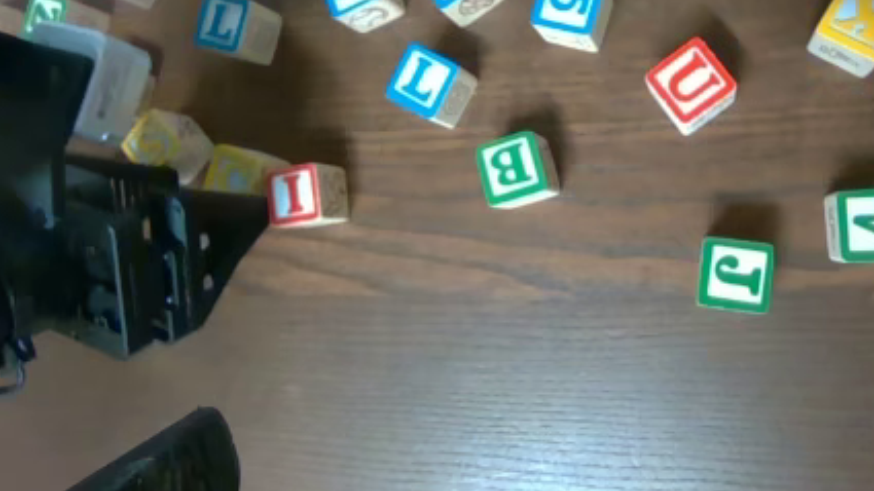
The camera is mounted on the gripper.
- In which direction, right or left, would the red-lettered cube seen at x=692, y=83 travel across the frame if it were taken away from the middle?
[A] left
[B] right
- [B] right
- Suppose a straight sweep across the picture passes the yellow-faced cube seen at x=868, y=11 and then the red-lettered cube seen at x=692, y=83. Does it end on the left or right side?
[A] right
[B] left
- [B] left
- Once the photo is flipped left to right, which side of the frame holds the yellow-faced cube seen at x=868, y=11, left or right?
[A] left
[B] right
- [A] left
